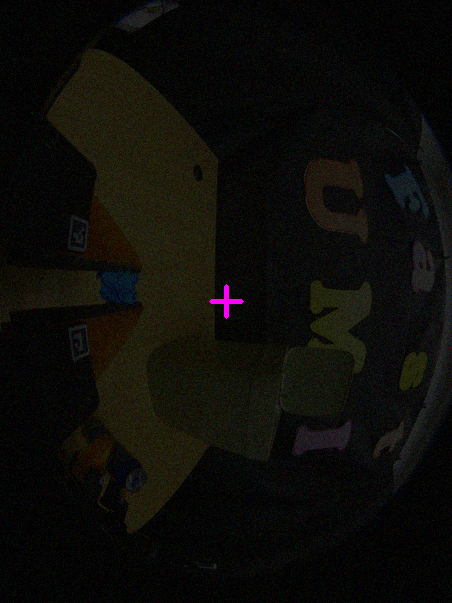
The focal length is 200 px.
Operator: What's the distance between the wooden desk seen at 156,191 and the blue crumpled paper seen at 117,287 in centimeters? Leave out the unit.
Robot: 22.9
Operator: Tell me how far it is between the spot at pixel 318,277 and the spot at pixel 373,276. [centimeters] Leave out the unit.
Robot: 23.0
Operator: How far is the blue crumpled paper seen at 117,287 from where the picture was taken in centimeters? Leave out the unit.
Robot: 10.4
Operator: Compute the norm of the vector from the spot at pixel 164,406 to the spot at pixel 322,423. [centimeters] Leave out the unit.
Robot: 58.9
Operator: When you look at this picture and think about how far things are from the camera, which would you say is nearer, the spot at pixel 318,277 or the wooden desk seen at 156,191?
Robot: wooden desk seen at 156,191
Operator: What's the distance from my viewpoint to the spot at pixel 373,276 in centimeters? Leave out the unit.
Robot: 46.6
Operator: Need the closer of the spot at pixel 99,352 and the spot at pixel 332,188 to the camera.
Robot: spot at pixel 99,352
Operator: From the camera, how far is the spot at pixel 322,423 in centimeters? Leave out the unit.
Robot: 50.8
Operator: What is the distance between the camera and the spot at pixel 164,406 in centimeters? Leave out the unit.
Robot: 25.5
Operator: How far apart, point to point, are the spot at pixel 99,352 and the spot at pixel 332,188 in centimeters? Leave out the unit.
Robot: 68.5
